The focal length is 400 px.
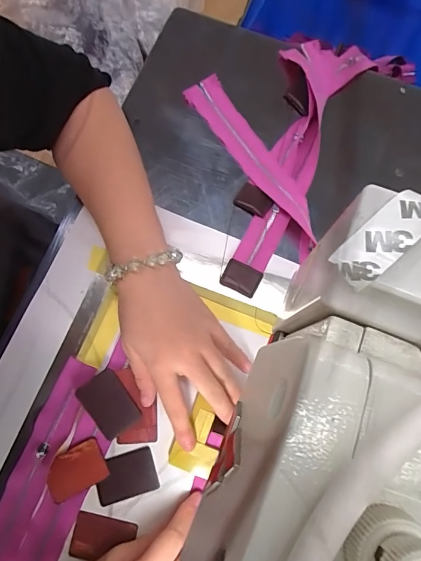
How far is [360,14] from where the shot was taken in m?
0.73

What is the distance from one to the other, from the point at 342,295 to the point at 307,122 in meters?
0.33

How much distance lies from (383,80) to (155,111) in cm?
24.2

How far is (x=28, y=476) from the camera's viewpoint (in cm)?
34.2

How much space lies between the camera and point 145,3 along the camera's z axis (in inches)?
23.63

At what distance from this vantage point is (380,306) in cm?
12.9

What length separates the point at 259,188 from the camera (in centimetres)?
39.6

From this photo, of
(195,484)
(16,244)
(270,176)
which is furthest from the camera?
(16,244)

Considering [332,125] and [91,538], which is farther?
[332,125]

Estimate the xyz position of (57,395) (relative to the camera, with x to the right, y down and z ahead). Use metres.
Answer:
(-0.137, 0.103, 0.358)

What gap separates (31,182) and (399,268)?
0.59 m

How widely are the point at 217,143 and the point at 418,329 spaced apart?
334mm

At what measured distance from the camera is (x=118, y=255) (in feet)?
1.05

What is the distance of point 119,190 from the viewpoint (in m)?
0.34

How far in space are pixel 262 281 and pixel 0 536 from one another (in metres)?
0.31

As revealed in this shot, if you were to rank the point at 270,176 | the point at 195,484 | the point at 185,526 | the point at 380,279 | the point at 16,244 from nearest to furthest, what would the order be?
1. the point at 380,279
2. the point at 185,526
3. the point at 195,484
4. the point at 270,176
5. the point at 16,244

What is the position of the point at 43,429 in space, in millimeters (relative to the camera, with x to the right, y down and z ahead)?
(-146, 130, 350)

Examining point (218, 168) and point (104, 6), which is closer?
point (218, 168)

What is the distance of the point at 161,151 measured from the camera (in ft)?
1.37

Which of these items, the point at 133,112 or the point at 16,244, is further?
the point at 16,244

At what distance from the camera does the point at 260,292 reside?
1.223ft

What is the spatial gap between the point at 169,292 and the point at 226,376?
84mm

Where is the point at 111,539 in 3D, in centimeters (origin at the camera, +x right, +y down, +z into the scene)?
(-8.2, 21.4, 33.1)
